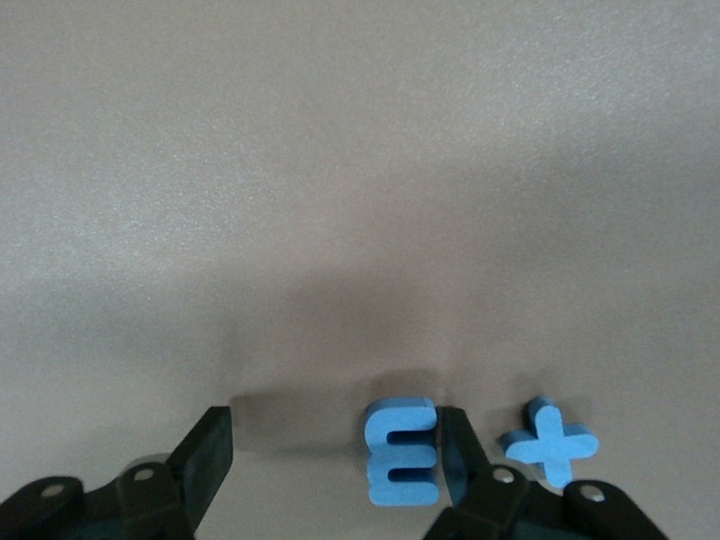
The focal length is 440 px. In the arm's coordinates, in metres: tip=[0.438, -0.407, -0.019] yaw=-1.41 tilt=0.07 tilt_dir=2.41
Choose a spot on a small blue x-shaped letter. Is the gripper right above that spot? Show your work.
Small blue x-shaped letter: at (551, 443)
Spot straight below the gripper: (336, 439)
Gap right in the image: about 0.073 m
Gap up in the image: about 0.007 m
Image right, in the arm's axes = (cos(yaw), sin(yaw)) = (cos(-1.41), sin(-1.41)) = (0.160, -0.987)
Image up, in the arm's axes = (-sin(yaw), cos(yaw)) = (0.987, 0.160)
Move = gap right * image right + gap up * image up = 0.073 * (0.160, -0.987) + 0.007 * (0.987, 0.160) = (0.019, -0.071) m
Goal = tip + move = (0.438, -0.407) + (0.019, -0.071) = (0.457, -0.478) m
Length of the move = sqrt(0.019^2 + (-0.071)^2) = 0.073 m
Lined up (within 0.02 m)? 0.073 >= 0.02, so no
